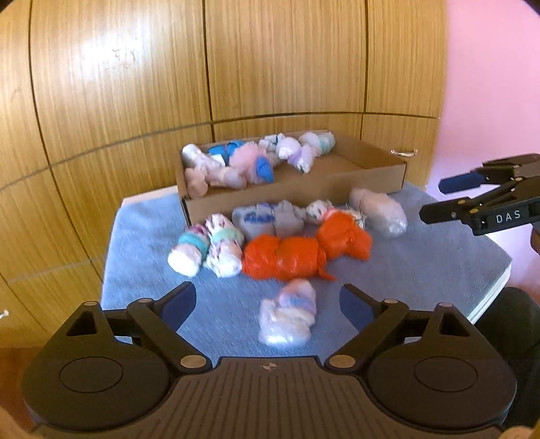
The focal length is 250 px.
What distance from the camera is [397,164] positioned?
0.333 meters

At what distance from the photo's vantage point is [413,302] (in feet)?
0.628

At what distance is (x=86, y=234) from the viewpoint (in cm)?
44.0

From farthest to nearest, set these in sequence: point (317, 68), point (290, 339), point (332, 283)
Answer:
point (317, 68), point (332, 283), point (290, 339)

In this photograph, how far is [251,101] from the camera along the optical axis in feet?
1.364

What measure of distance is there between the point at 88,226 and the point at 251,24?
19.80 inches

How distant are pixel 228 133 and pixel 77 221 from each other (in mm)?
362

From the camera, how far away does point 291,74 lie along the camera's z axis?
40.2cm

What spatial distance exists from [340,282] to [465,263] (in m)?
0.163

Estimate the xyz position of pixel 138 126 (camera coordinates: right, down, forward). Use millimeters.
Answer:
(-224, -184, 373)

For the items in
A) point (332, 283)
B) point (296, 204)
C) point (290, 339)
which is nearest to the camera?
point (290, 339)

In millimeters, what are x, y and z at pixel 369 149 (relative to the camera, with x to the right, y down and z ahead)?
(174, -137, 385)

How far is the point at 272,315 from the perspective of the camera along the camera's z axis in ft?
0.559

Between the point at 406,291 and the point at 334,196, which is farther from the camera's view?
the point at 334,196

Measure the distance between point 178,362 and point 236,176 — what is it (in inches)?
11.87

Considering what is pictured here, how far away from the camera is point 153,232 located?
28.7 centimetres

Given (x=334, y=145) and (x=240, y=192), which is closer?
(x=240, y=192)

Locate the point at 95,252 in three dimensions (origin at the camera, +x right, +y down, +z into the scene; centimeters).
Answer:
(-38.5, 4.9, 47.1)

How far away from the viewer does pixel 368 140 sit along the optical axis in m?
0.538

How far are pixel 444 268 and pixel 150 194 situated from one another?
0.420 metres

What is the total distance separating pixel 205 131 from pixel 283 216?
27.1cm

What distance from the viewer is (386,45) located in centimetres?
40.0

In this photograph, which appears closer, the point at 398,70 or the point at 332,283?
the point at 332,283
